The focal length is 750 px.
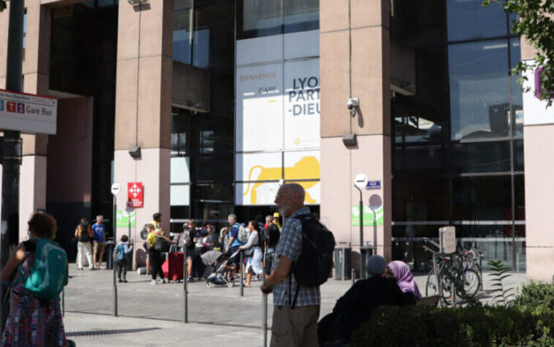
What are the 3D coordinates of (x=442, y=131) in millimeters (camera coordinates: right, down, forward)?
(5264, -1340, 23709)

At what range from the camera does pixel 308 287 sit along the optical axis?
5.80 meters

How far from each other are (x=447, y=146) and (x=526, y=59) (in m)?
5.13

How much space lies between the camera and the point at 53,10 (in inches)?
1144

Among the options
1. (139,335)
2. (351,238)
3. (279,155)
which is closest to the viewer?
(139,335)

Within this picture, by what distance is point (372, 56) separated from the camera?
70.0ft

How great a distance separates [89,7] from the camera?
30.5 meters

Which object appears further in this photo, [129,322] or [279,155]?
[279,155]

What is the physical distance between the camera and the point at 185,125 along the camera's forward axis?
28234mm

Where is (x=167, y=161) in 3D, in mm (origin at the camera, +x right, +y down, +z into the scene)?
(-3674, -403, 25191)

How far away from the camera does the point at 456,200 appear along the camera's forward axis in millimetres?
23304

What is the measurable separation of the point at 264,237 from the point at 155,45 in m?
8.21

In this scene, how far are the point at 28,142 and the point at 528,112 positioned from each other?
17.9m

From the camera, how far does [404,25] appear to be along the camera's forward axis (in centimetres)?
2431

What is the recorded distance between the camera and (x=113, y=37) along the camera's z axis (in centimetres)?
3069

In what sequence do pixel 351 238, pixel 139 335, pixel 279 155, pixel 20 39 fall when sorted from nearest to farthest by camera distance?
pixel 20 39 < pixel 139 335 < pixel 351 238 < pixel 279 155

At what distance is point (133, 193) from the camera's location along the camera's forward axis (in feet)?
82.5

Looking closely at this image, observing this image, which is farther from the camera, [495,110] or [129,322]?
[495,110]

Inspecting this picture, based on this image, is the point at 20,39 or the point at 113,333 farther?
the point at 113,333

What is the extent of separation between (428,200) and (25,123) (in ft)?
58.6

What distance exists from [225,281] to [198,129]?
980 cm

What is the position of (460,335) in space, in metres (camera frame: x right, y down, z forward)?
(1.31, 1.15, 5.36)

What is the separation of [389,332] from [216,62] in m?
23.0
